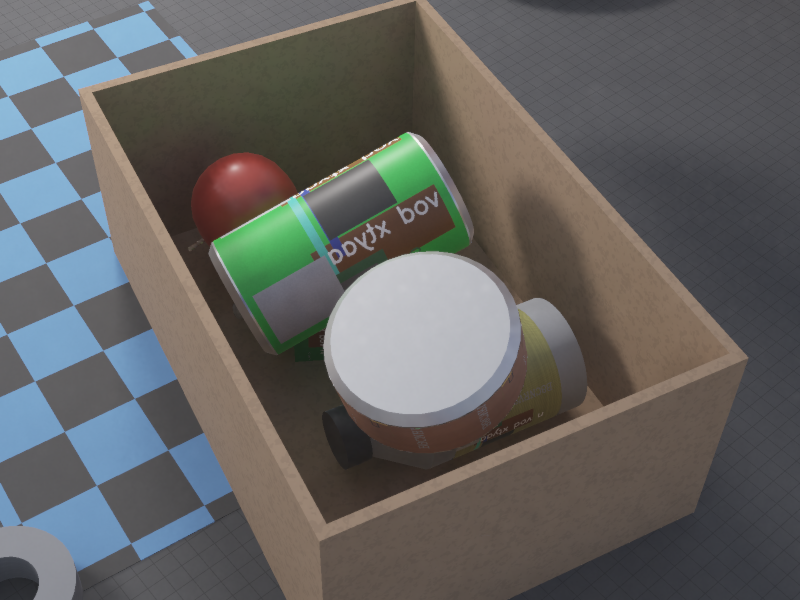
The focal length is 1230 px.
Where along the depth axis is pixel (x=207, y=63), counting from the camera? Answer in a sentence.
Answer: Looking through the camera, pixel (x=207, y=63) is about 65.7 cm away.
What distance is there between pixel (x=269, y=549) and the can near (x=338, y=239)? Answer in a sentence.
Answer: A straight line from pixel (x=269, y=549) to the can near (x=338, y=239) would be 15.0 cm long.
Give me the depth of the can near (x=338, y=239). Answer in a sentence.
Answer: The distance between the camera and the can near (x=338, y=239) comes out to 59.5 cm.
